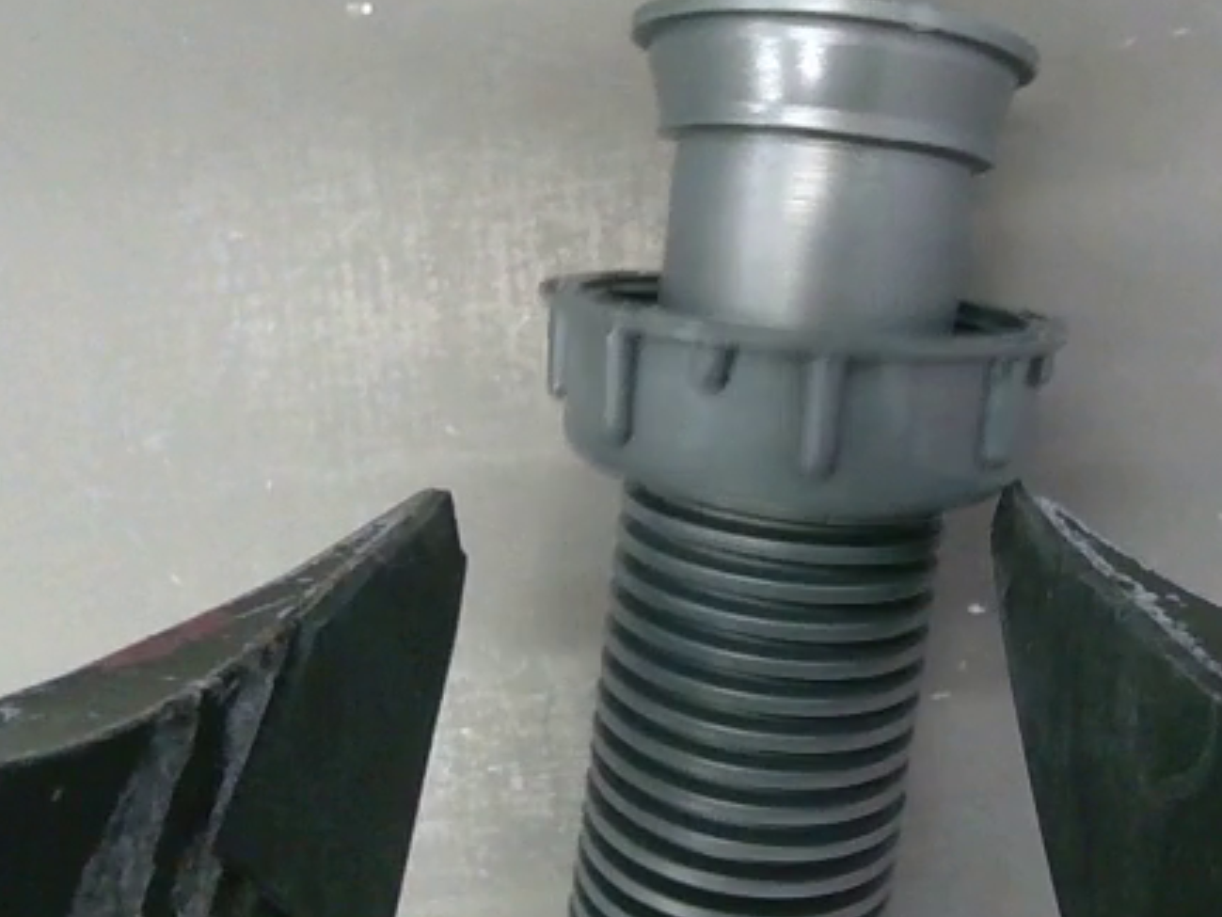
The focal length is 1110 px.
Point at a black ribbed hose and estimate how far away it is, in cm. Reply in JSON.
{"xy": [763, 658], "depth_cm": 12.3}
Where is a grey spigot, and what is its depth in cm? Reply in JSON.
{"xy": [794, 396], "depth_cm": 12.0}
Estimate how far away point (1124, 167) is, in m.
0.182
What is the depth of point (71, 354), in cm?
18.4
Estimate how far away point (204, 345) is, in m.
0.184
